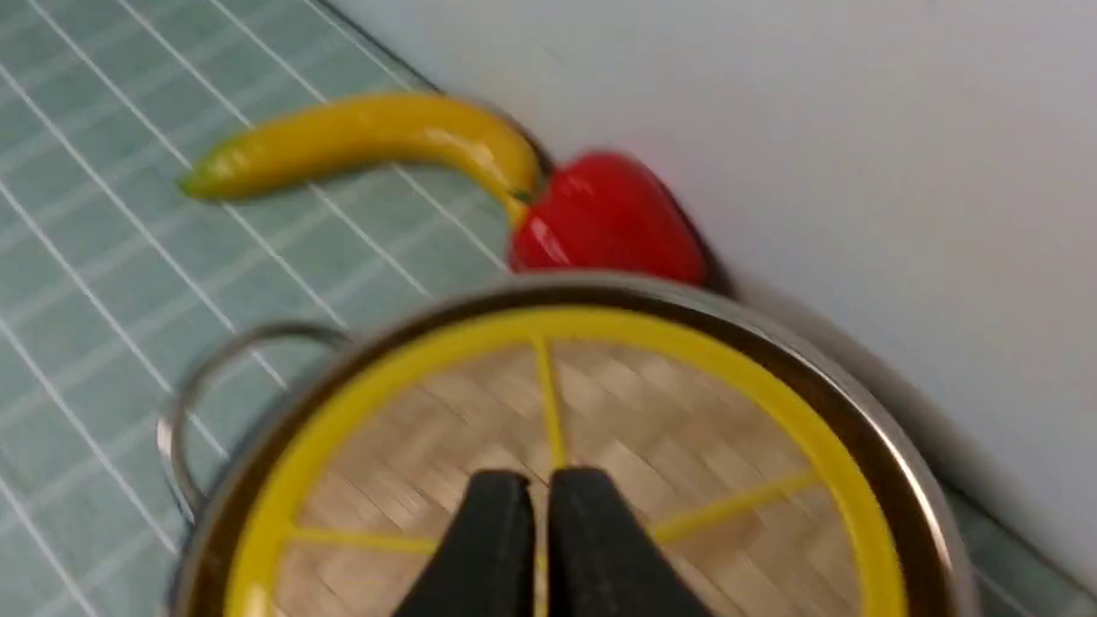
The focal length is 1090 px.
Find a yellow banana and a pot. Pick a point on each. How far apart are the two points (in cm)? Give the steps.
Yellow banana: pixel (387, 127), depth: about 55.1 cm
Pot: pixel (923, 562), depth: about 35.6 cm
Offset across the image: about 25.5 cm
Depth offset = 55.1 - 35.6 = 19.5 cm
Distance = sqrt(offset across the image^2 + depth offset^2) = sqrt(25.5^2 + 19.5^2) = 32.1 cm
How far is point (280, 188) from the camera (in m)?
0.571
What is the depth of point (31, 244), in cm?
57.5
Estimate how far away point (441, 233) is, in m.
0.544
